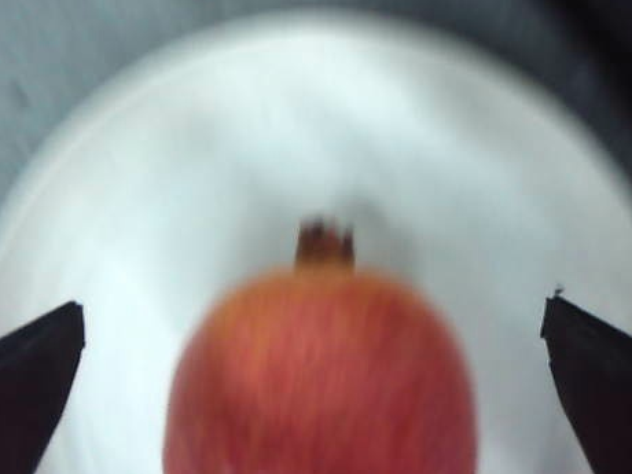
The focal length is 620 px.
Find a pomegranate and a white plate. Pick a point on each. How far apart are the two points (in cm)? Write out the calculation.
Pomegranate: at (322, 395), depth ≈ 12.1 cm
White plate: at (206, 173), depth ≈ 19.7 cm
Offset across the image ≈ 5.6 cm
Depth offset = 19.7 - 12.1 = 7.6 cm
Straight-line distance = √(offset across the image² + depth offset²) = √(5.6² + 7.6²) = 9.4 cm
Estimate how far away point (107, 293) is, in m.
0.195
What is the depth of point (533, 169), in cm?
19.3
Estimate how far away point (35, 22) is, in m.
0.207
